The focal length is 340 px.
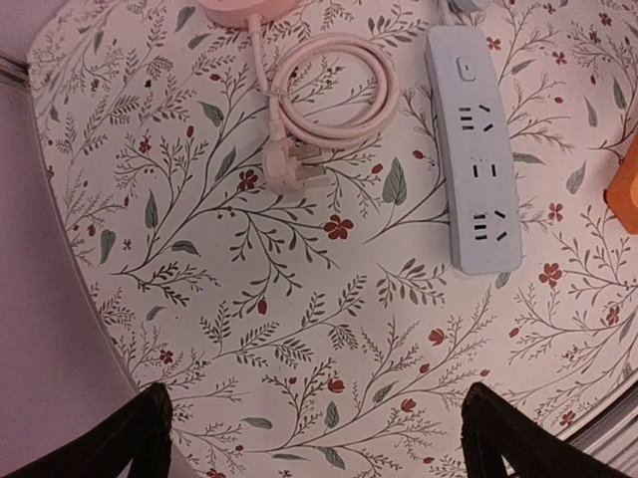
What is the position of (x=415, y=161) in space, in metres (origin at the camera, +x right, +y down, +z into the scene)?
(0.069, -0.050, 0.227)

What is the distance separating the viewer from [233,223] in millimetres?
248

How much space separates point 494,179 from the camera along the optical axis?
7.55 inches

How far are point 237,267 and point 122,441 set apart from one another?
0.186 metres

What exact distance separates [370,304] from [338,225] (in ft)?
0.194

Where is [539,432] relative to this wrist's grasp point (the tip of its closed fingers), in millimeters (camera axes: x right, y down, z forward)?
(54, -4, -32)

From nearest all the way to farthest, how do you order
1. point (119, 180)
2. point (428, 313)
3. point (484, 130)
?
point (484, 130)
point (428, 313)
point (119, 180)

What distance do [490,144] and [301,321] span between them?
17.7 centimetres

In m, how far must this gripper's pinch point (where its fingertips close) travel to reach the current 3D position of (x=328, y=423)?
0.169

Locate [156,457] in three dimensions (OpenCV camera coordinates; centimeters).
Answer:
(-4.7, 6.6, 7.8)

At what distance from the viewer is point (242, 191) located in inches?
9.75

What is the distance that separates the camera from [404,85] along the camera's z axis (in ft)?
0.754

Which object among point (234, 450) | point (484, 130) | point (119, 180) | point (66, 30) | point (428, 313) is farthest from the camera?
point (66, 30)

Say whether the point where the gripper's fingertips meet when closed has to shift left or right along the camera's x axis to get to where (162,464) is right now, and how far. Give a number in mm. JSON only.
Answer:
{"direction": "left", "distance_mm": 47}

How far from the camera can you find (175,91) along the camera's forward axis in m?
0.261

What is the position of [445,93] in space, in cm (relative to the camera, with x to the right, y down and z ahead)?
(8.4, -9.1, 19.7)

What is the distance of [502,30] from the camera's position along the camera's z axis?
0.215m

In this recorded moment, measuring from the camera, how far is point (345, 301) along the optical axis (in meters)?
0.234

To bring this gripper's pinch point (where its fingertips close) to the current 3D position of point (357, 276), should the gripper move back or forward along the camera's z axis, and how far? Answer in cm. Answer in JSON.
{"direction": "forward", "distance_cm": 14.0}

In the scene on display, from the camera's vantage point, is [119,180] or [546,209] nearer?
[546,209]

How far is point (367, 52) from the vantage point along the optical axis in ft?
0.748

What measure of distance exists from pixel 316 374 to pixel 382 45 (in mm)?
255

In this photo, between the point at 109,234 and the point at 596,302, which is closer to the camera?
the point at 596,302

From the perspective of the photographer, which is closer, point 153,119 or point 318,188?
point 318,188

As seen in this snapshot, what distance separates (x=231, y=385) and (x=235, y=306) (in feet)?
0.220

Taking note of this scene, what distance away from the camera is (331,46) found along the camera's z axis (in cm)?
23.5

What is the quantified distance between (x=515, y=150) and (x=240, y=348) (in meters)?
0.254
